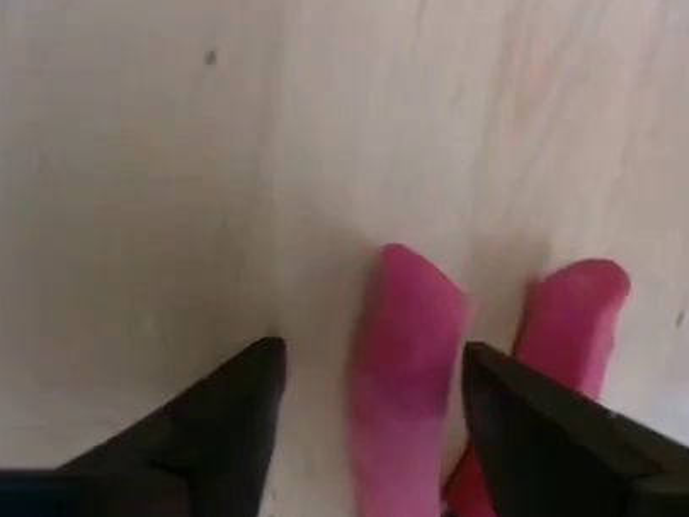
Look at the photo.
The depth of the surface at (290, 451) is 115mm.
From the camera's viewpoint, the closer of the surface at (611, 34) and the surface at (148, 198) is the surface at (148, 198).
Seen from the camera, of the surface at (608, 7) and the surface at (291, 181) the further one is the surface at (608, 7).
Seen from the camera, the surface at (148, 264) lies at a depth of 92mm.
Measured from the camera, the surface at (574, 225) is 137mm away.
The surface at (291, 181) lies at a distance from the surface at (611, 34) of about 82mm.
